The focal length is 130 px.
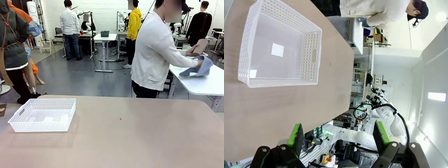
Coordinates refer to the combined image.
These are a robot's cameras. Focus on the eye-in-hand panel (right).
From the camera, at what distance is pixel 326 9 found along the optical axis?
1.048 meters

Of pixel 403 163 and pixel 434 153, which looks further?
pixel 434 153

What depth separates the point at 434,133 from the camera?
2.143m

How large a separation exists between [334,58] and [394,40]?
11.929 feet

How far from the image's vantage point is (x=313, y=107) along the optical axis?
601 mm

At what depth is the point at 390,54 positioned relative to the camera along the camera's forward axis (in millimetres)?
3652

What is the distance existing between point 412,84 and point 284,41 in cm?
462.6

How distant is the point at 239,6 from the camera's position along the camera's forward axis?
20.9 cm

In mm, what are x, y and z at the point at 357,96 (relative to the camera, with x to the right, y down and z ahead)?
(519, 304, 3125)

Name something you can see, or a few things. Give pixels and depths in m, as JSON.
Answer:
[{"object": "pale square label", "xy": [278, 49], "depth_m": 0.364}]

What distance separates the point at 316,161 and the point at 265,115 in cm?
87.3

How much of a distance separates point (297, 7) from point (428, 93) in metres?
3.576

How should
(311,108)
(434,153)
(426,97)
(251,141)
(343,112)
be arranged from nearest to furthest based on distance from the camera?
1. (251,141)
2. (311,108)
3. (343,112)
4. (434,153)
5. (426,97)

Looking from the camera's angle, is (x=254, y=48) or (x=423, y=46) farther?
(x=423, y=46)

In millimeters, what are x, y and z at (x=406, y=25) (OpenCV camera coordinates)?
(2249, -1851, 3394)

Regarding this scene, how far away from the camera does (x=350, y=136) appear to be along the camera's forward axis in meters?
1.045

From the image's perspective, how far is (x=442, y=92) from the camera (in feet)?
6.931

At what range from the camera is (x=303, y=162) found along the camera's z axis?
0.770 metres
